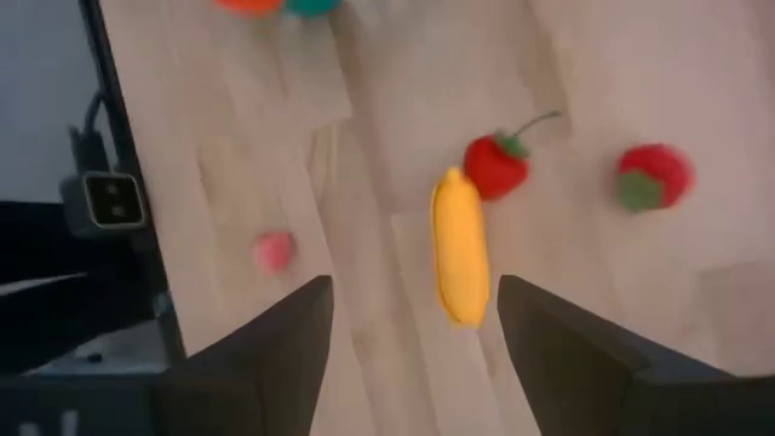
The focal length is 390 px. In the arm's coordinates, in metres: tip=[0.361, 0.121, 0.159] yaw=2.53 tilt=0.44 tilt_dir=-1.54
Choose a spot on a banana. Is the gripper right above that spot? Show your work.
Banana: pixel (459, 248)
Where the gripper would land: (461, 248)
Offset right in the image ≈ -0.001 m
Offset up in the image ≈ 0.000 m
Image right, in the arm's axes = (cos(yaw), sin(yaw)) = (cos(2.53), sin(2.53)) = (-0.819, 0.574)
Image up, in the arm's axes = (-sin(yaw), cos(yaw)) = (-0.574, -0.819)
Move = offset right × image right + offset up × image up = -0.001 × (-0.819, 0.574) + 0.000 × (-0.574, -0.819) = (0.001, -0.001) m
New position = tip + move = (0.361, 0.121) + (0.001, -0.001) = (0.362, 0.120) m
Distance to move = √(0.001² + (-0.001)²) = 0.001 m
Lined up (within 0.02 m)? 0.001 < 0.02, so yes
